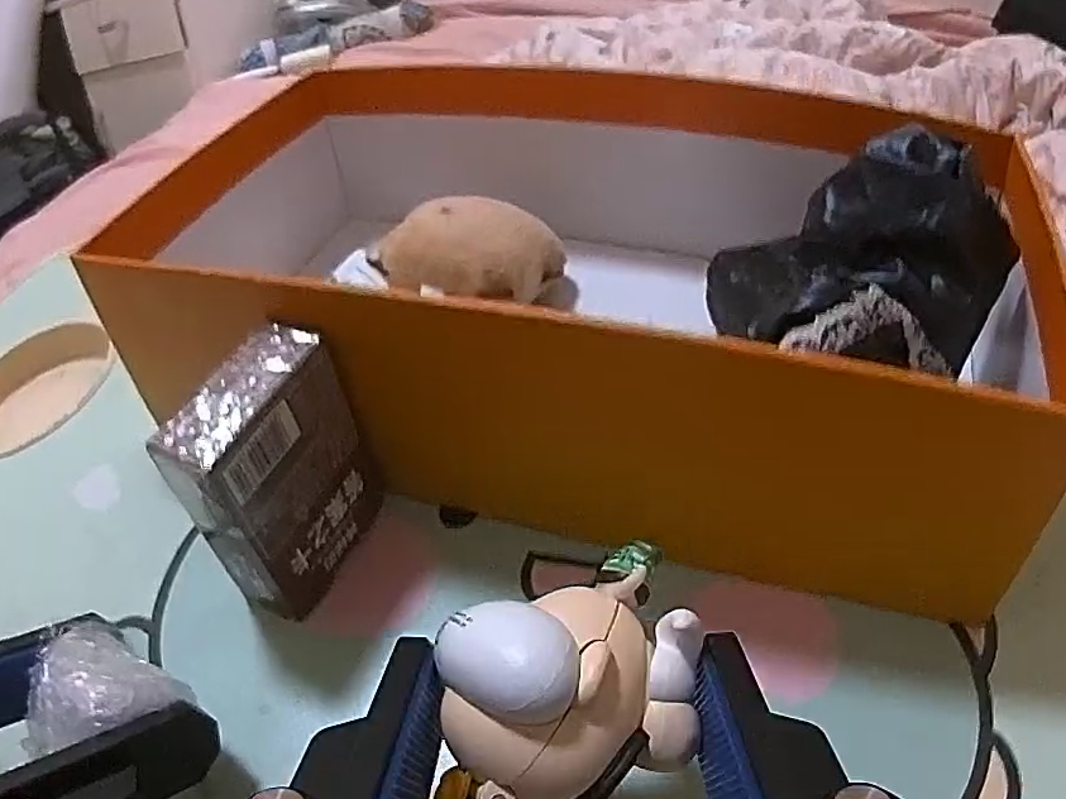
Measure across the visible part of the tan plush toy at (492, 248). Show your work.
Real size ~ 5.5 cm
Edge pixels: (385, 237), (565, 256)
Size in the image = sqrt((565 - 385)**2 + (256 - 237)**2) = 181 px
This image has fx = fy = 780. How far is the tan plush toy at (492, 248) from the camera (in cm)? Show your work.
Distance = focal length * real size / size in the image = 780 * 5.5 / 181 = 23.7 cm
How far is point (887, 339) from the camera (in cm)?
15.0
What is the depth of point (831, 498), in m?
0.142
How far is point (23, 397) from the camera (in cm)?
26.1
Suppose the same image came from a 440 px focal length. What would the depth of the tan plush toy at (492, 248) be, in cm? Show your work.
Distance = focal length * real size / size in the image = 440 * 5.5 / 181 = 13.4 cm
